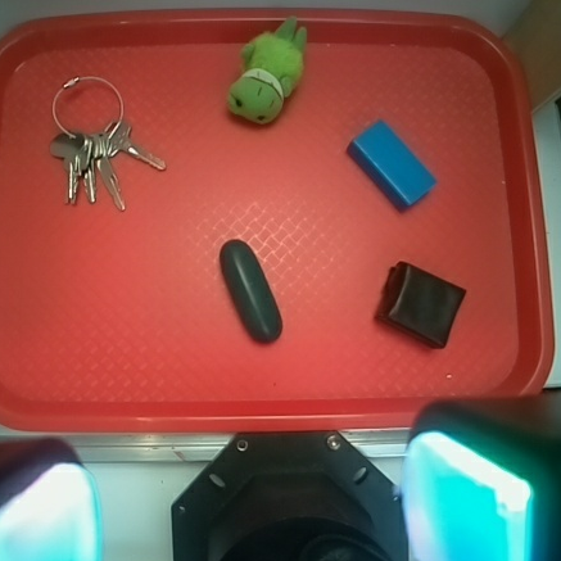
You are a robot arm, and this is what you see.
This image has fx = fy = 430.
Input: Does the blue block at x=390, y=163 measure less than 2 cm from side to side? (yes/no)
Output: No.
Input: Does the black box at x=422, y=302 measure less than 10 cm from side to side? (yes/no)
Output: Yes.
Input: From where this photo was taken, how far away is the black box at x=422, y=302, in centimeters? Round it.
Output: About 26 cm.
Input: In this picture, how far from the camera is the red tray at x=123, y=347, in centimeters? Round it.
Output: About 28 cm.
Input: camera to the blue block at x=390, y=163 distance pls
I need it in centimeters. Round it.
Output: About 28 cm.
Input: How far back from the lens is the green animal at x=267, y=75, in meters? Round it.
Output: About 0.27 m.
